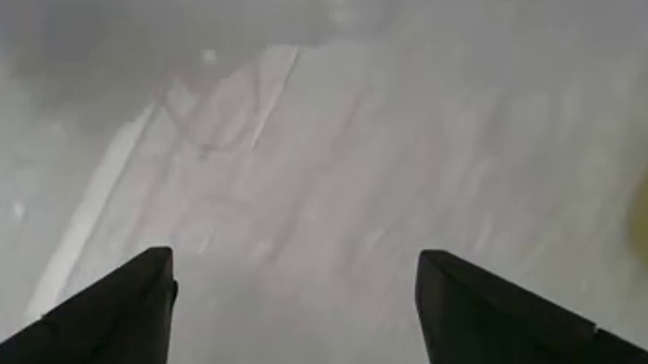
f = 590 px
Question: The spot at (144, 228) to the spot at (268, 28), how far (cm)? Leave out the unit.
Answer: 11

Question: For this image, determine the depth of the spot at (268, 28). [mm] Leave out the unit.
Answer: 278

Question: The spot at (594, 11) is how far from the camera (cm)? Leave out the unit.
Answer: 32

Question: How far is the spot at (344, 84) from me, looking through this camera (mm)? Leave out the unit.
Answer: 281

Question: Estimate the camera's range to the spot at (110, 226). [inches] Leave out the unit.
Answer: 10

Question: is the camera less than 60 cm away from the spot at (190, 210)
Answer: yes

